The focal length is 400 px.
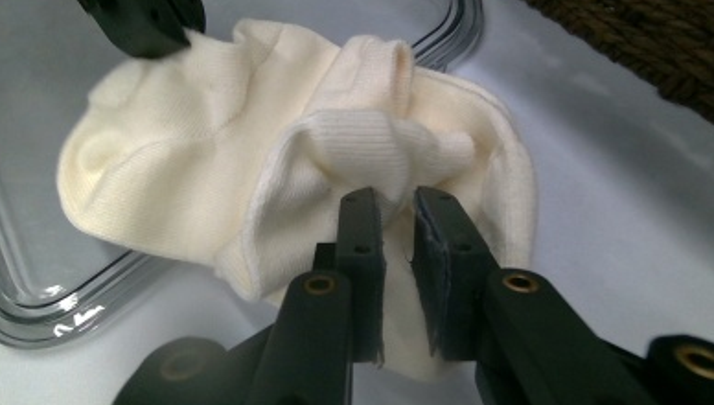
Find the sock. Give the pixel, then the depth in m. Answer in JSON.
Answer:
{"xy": [339, 188], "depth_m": 0.095}

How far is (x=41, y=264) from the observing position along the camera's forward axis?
13.2 centimetres

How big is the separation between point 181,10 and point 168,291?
0.08 meters

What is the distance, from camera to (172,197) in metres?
0.10

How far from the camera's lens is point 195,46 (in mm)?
104

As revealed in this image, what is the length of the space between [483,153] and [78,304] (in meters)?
0.13

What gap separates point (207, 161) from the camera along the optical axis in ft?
0.34

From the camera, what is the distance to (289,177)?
0.09 m

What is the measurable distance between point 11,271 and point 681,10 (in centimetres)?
21.8

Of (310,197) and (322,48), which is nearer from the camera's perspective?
(310,197)

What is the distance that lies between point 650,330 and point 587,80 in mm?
80

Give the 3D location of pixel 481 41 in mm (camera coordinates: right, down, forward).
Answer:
(46, -59, 145)

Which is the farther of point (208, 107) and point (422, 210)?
point (208, 107)

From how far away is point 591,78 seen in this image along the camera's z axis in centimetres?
13.3

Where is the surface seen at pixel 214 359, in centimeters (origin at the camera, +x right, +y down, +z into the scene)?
(-1.9, 2.1, 5.5)

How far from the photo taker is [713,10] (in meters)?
0.10

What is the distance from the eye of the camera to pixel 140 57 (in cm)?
10.4
